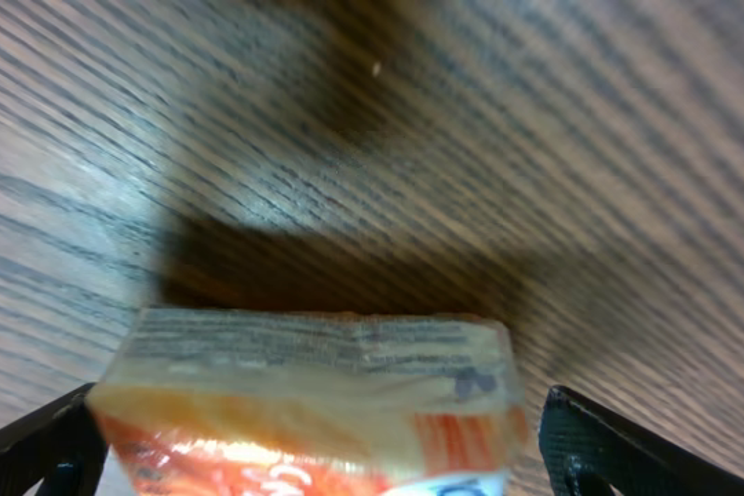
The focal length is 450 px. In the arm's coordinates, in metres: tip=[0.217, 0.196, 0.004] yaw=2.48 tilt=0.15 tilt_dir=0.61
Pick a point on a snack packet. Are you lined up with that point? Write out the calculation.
Snack packet: pixel (254, 404)
Going straight down, the gripper lands at: (324, 359)
Offset right in the image: about -0.011 m
Offset up in the image: about 0.018 m, after correcting for the viewing angle (in raw pixels, the point is below the landing spot)
Image right, in the arm's axes = (cos(yaw), sin(yaw)) = (cos(2.48), sin(2.48)) = (-0.789, 0.614)
Image up, in the arm's axes = (-sin(yaw), cos(yaw)) = (-0.614, -0.789)
Move = offset right * image right + offset up * image up = -0.011 * (-0.789, 0.614) + 0.018 * (-0.614, -0.789) = (-0.002, -0.021) m
New position = tip + move = (0.217, 0.196) + (-0.002, -0.021) = (0.215, 0.175) m
Distance to move = sqrt((-0.002)^2 + (-0.021)^2) = 0.021 m
Lined up (within 0.02 m)? 0.021 >= 0.02, so no
